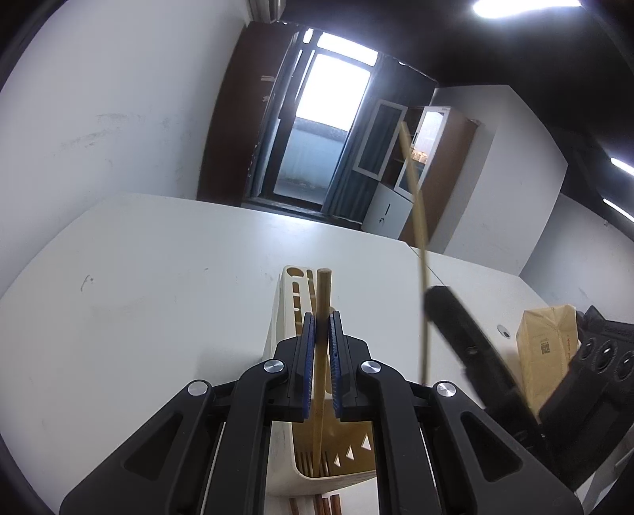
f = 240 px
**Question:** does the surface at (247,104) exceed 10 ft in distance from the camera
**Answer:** No.

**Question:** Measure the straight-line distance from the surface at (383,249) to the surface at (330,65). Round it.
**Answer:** ~9 ft.

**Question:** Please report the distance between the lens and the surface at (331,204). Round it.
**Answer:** ~10 ft.

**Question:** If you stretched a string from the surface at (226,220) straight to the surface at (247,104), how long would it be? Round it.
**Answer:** ~5 ft.

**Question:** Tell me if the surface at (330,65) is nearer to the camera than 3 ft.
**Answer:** No.

